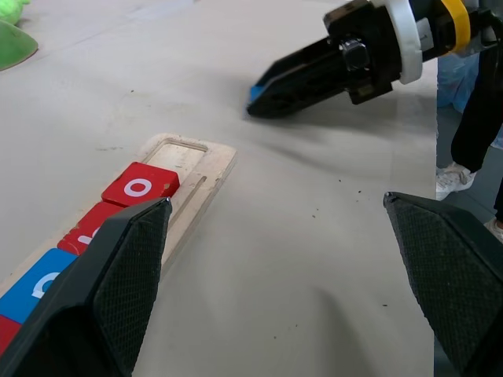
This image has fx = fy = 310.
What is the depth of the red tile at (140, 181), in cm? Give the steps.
True size ~ 3.8 cm
Endpoints: (105, 190), (176, 173)
Size in pixels = sqrt((176 - 105)**2 + (190 - 173)**2) = 73 px
Depth = focal length * true size / size in pixels = 310 * 3.8 / 73 = 16.1 cm
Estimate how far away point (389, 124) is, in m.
0.230
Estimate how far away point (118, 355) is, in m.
0.065
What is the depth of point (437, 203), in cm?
8.2
